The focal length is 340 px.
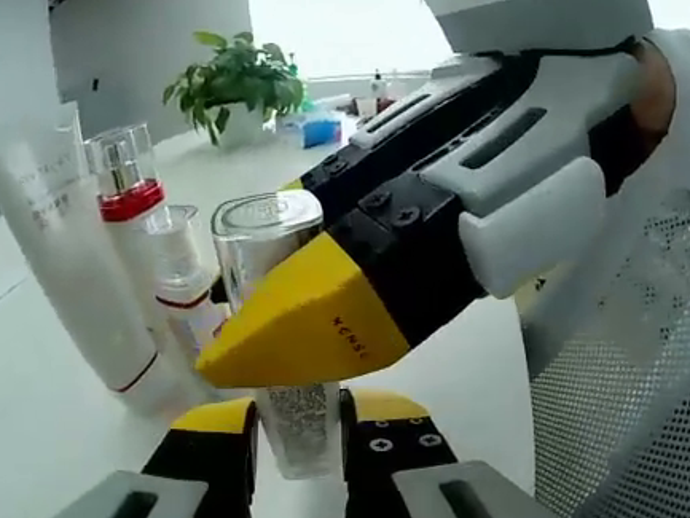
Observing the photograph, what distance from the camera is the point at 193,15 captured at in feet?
6.382

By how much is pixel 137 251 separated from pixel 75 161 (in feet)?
0.194

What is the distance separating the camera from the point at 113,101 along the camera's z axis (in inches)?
93.29

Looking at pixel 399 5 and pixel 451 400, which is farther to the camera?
pixel 399 5

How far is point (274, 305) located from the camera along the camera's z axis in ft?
0.210

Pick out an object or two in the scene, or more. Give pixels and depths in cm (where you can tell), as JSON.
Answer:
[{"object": "white tube", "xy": [70, 252], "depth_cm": 11.8}, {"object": "small red-banded bottle", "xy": [182, 276], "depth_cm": 14.7}, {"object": "potted plant", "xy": [238, 86], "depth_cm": 75.5}, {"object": "clear glass bottle", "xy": [266, 236]}, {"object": "red-collared pump bottle", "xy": [129, 196], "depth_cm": 15.1}]

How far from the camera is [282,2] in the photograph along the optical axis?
188.1 cm

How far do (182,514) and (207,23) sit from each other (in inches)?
112.27

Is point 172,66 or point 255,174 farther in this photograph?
point 172,66

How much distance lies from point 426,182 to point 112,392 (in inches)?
7.91

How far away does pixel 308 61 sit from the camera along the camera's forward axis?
210.7 centimetres

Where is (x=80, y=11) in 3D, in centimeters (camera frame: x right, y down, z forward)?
(-256.5, -250.6, 190.6)

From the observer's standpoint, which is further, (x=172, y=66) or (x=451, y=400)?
(x=172, y=66)

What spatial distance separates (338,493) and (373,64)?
2.398 meters

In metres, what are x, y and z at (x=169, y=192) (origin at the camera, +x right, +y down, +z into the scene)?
(-0.329, -0.125, 0.569)

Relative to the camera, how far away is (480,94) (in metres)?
0.095

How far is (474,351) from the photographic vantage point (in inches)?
8.80

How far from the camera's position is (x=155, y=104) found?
2356 mm
